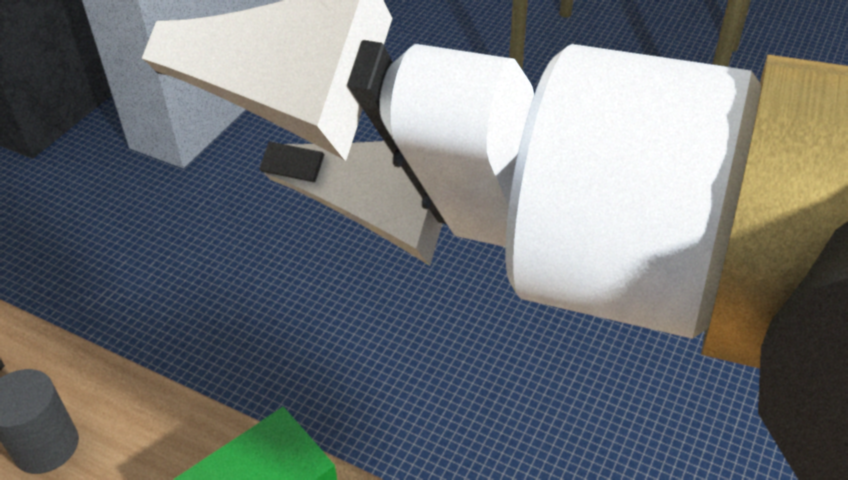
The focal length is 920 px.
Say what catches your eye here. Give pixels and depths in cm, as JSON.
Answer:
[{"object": "cylinder", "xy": [35, 422], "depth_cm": 53.4}]

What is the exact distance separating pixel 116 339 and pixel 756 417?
1.005m

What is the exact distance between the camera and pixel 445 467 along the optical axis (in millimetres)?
1312

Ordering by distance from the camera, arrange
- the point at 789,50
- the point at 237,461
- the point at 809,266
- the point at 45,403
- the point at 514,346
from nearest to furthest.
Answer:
the point at 809,266 < the point at 237,461 < the point at 45,403 < the point at 514,346 < the point at 789,50

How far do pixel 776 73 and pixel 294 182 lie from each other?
16.0cm

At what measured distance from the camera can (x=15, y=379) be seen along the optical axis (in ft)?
1.808

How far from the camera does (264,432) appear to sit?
51.7 cm

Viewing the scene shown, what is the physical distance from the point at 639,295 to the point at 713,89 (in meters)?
0.051

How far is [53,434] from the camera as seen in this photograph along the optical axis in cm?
55.1

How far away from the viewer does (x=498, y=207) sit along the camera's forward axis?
0.249m

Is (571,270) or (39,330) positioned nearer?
(571,270)

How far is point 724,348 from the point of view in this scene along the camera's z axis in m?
0.219

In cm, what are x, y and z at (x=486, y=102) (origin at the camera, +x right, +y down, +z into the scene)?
(1.4, -3.1, 20.7)

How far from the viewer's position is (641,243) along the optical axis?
0.693 ft

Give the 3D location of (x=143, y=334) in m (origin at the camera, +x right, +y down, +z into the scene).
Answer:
(-0.456, 0.154, 1.490)

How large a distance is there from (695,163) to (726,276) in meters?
0.026

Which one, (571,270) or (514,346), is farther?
(514,346)

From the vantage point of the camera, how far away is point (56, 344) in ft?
2.088
